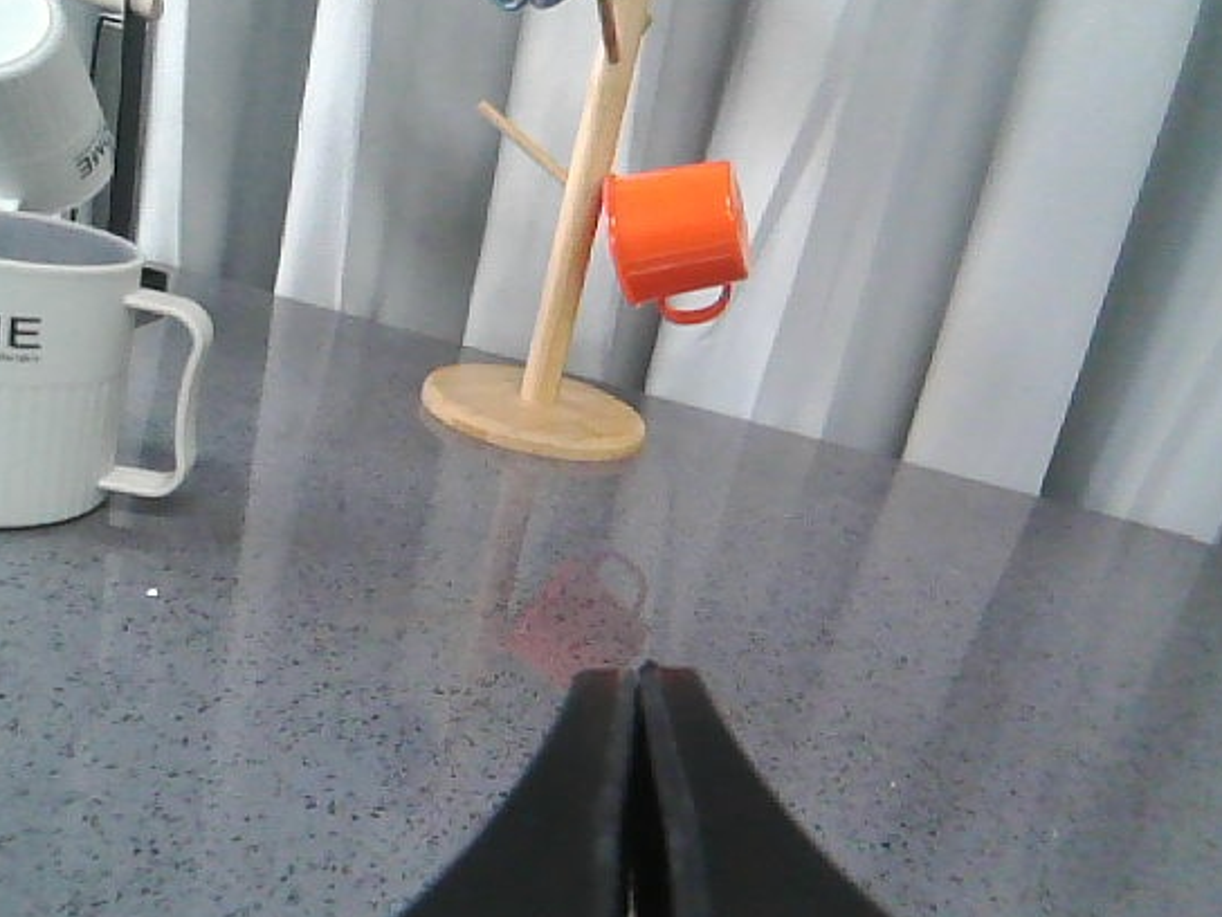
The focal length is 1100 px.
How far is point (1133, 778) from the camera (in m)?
0.418
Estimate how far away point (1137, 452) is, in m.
0.744
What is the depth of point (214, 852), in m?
0.271
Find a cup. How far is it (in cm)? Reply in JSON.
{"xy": [28, 295], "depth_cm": 35.6}
